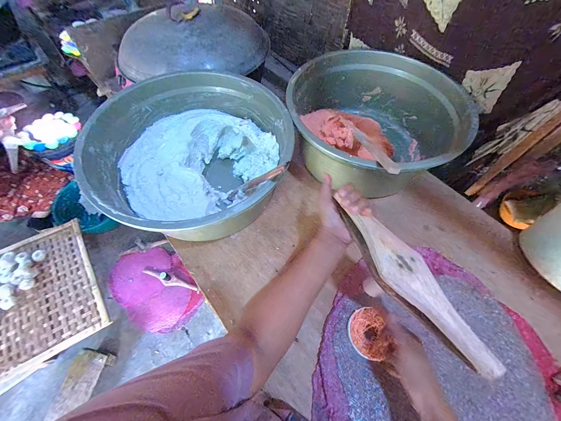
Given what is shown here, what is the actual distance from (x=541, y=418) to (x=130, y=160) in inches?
35.82

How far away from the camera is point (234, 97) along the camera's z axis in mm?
637

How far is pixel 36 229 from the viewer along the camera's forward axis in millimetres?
1546

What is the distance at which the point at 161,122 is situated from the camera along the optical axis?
636mm

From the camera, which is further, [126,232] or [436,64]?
[126,232]

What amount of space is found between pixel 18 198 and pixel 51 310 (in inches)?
31.46

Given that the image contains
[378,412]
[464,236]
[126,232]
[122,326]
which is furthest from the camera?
[126,232]

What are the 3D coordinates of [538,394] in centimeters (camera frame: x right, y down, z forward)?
(43.7, 31.2, 41.3)

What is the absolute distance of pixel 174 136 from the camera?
599 millimetres

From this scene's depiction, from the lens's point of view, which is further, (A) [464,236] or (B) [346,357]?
(A) [464,236]

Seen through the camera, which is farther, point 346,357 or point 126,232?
point 126,232

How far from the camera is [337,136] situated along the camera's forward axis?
1.871ft

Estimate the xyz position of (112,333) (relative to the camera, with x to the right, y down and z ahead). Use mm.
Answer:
(-896, 655, 1296)

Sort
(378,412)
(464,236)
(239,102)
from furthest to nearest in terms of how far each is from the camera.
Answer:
1. (239,102)
2. (464,236)
3. (378,412)

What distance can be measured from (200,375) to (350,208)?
28.9 cm

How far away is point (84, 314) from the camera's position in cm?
101.1

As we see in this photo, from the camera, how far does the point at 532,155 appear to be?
21.74 inches

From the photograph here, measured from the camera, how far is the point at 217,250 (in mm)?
546

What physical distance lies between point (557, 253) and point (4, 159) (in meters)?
2.30

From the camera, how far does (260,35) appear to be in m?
0.78

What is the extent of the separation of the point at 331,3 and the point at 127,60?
676mm

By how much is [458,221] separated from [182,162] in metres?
0.67

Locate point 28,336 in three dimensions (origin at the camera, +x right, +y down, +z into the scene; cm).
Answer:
(-100.6, 50.1, 96.9)
